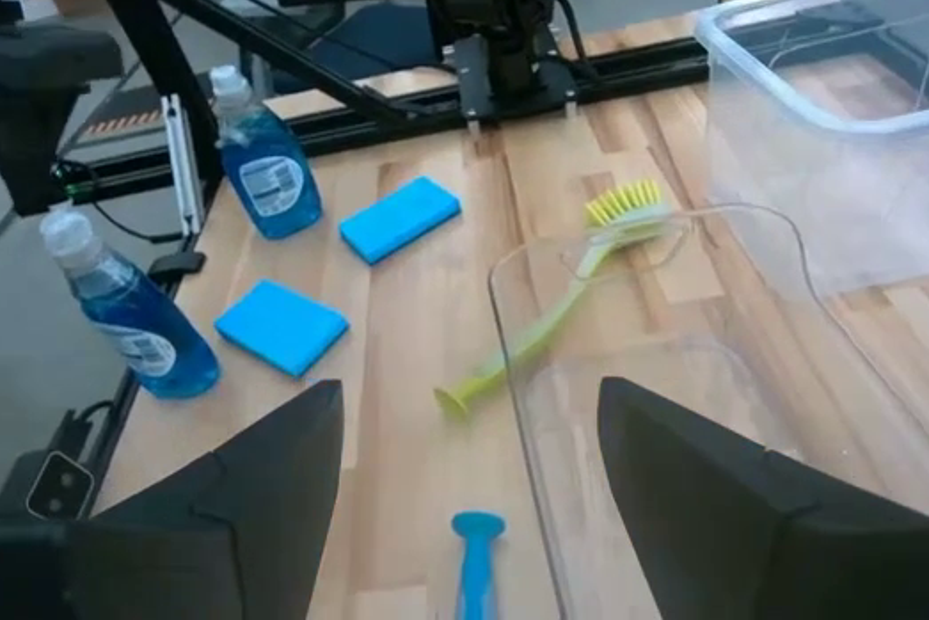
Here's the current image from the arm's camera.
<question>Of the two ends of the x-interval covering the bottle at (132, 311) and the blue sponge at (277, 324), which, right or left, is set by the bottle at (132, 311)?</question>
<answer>left</answer>
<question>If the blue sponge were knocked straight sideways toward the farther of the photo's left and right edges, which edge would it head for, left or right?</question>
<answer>right</answer>
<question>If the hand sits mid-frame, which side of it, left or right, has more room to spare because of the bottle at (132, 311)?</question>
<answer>right</answer>
